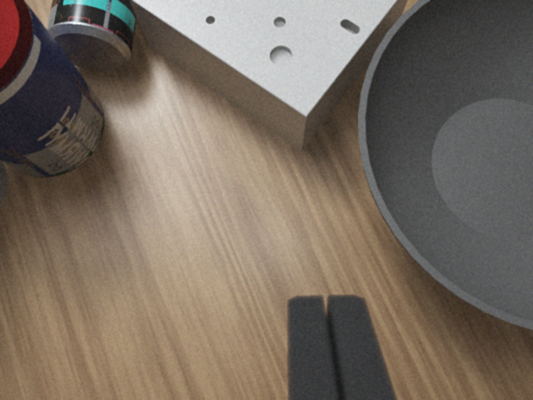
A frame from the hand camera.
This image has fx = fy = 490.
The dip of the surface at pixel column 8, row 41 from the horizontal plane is 0 degrees.
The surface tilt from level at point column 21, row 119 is 90 degrees.
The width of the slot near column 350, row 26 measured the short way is 6 millimeters.
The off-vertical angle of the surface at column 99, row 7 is 61 degrees.
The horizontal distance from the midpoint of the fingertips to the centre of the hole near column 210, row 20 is 179 millimeters.
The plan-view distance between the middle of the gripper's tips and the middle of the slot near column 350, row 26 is 171 millimeters.
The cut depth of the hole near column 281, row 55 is 5 millimeters.
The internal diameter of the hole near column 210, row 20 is 6 millimeters.
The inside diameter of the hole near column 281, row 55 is 13 millimeters.
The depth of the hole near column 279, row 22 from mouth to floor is 4 millimeters.
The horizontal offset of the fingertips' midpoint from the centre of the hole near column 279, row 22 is 171 millimeters.
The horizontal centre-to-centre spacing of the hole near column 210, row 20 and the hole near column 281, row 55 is 48 millimeters.
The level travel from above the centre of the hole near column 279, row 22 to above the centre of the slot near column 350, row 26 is 41 millimeters.
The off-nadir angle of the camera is 15 degrees.
